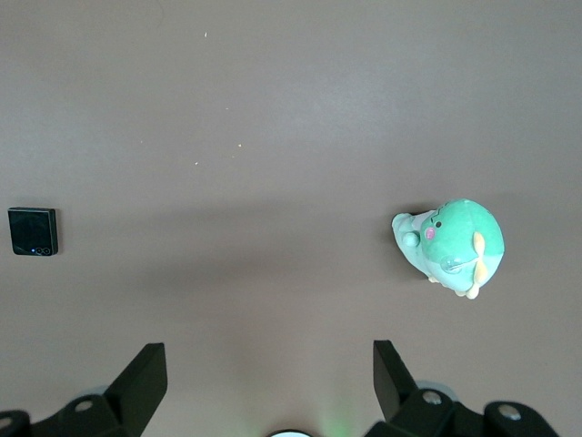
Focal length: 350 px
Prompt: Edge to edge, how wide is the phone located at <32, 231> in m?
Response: 0.076 metres.

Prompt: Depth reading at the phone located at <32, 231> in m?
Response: 0.607 metres.

